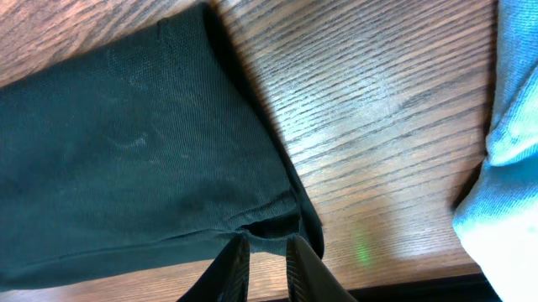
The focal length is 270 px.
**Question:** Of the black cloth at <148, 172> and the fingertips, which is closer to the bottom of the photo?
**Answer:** the fingertips

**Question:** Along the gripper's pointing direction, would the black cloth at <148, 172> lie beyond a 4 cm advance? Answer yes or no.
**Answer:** yes

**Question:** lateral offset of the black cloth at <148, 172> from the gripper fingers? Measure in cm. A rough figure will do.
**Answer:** 7 to the left

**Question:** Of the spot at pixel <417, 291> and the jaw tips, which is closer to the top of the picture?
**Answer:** the jaw tips

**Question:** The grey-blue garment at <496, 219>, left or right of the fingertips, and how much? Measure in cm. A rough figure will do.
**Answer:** 12 to the right

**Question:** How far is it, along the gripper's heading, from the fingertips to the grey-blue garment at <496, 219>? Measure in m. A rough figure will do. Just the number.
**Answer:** 0.04

